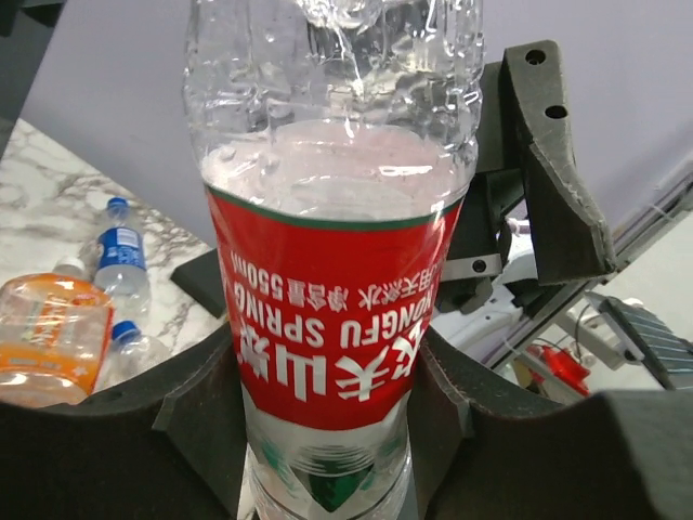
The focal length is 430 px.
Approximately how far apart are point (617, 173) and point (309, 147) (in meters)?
0.755

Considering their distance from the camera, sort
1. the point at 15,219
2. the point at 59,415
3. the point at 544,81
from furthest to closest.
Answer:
1. the point at 15,219
2. the point at 544,81
3. the point at 59,415

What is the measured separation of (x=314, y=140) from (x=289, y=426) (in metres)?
0.066

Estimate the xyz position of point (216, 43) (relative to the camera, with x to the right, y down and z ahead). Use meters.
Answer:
(-0.024, -0.040, 0.075)

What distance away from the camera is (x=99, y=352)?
41.8 cm

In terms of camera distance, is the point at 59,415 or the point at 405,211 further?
the point at 405,211

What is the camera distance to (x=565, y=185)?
0.124 metres

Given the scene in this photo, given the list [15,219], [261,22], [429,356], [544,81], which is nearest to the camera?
[261,22]

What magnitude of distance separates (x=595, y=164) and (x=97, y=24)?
2.744 ft

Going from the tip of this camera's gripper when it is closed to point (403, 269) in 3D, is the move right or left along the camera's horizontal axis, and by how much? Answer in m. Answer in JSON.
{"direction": "right", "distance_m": 0.017}

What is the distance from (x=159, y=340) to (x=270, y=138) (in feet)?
1.812

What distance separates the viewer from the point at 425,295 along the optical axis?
9.2 centimetres

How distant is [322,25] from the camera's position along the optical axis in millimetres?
71

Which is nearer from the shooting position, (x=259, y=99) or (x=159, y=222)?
(x=259, y=99)

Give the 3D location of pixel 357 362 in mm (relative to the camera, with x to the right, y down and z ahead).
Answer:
(2, 20, 89)

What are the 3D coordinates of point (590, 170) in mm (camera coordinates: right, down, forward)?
(389, -153, 679)

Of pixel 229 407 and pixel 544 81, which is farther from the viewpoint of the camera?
pixel 544 81

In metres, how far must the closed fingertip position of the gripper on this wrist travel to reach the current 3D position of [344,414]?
0.055

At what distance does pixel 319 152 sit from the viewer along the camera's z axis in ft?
0.244

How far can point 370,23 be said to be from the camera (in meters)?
0.071

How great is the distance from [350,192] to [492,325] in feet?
1.594

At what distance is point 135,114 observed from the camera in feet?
2.410

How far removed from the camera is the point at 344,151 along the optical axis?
75 mm

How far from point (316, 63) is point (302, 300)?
0.042m

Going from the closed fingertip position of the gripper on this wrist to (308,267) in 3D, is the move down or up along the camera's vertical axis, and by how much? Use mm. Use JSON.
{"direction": "up", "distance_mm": 19}

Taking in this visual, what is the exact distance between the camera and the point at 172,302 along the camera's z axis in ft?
2.046

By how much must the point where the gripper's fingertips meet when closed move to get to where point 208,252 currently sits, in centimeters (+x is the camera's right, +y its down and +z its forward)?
(-23.5, -4.0, 57.4)
